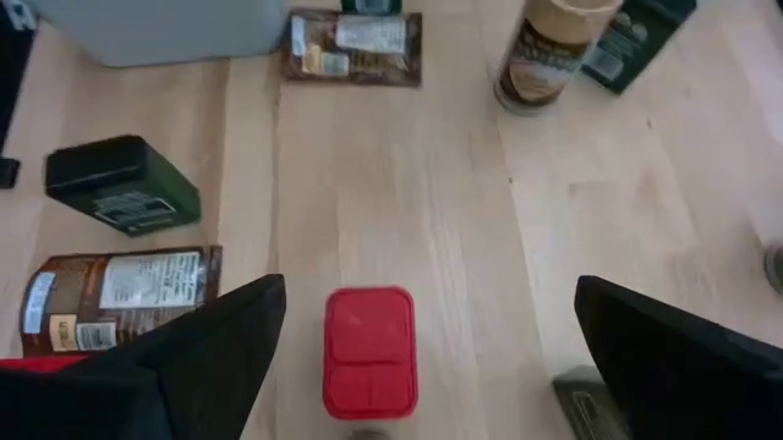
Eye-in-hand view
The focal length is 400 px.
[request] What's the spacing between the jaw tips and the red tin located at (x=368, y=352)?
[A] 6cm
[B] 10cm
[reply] B
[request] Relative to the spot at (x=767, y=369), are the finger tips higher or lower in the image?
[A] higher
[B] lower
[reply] A
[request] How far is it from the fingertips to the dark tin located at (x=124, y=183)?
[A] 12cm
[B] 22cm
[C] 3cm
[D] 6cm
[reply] B
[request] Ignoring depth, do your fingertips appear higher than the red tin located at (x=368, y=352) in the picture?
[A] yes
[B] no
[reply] A
